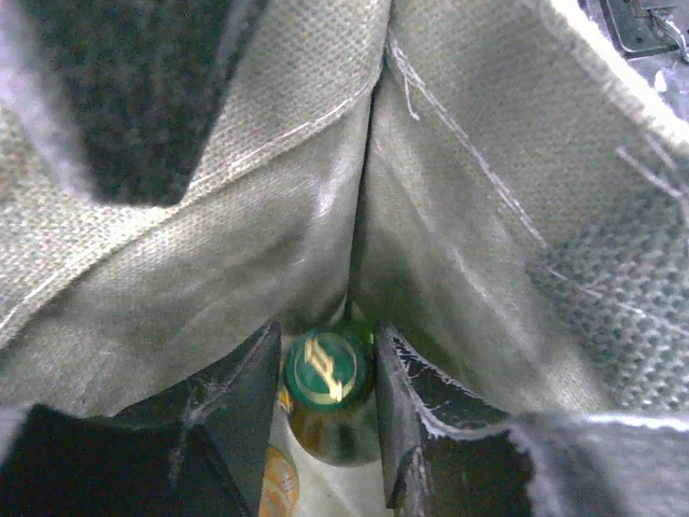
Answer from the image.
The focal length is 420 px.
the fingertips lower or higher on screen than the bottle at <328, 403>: higher
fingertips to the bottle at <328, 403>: 2.5 centimeters
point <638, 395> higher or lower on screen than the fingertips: lower
